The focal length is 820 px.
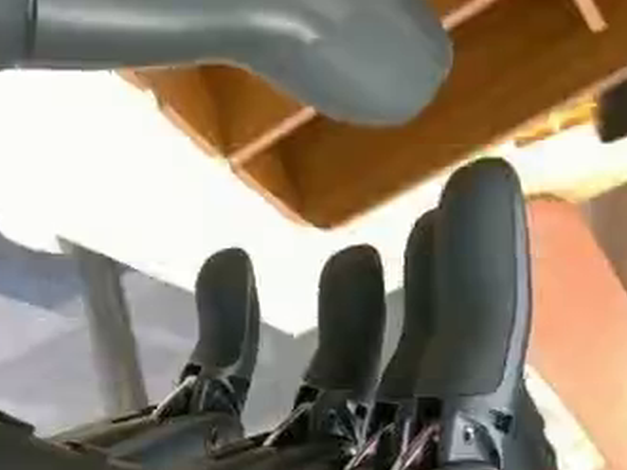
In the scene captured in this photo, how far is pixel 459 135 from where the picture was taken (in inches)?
8.80

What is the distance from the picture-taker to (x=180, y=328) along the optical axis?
2160 mm

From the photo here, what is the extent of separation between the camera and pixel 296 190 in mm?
248

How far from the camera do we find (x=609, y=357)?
528mm

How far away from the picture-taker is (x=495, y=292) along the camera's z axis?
0.13 metres

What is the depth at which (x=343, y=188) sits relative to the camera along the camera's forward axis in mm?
239

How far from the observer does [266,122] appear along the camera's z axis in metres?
0.22
